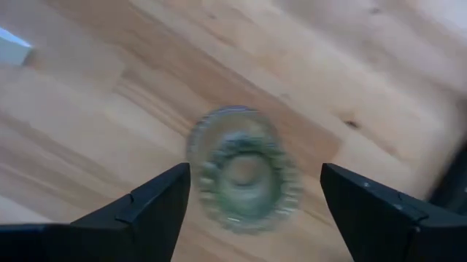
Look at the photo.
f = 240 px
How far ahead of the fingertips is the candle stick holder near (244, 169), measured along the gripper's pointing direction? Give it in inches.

2.5

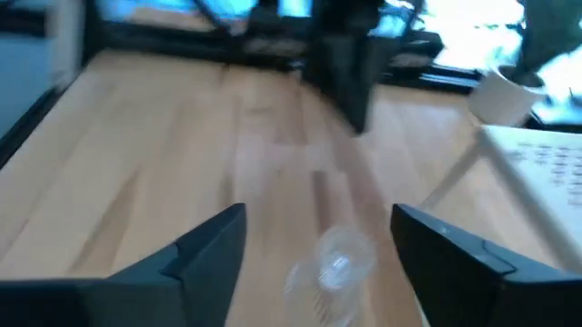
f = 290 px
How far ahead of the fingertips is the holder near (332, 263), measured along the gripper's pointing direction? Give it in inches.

5.2

